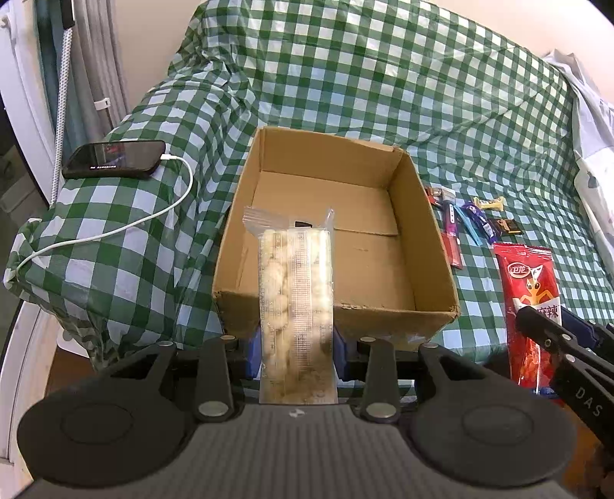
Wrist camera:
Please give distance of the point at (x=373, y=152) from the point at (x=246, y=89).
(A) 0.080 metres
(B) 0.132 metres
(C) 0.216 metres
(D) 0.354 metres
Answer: D
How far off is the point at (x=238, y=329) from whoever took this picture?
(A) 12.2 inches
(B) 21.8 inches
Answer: A
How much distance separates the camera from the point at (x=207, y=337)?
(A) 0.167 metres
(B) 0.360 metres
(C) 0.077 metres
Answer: B
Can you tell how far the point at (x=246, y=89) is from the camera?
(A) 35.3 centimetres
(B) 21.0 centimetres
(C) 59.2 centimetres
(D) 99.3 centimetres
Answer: C
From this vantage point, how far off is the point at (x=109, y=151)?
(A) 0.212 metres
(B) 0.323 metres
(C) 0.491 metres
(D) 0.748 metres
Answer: B
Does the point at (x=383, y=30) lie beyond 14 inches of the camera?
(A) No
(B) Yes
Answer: B
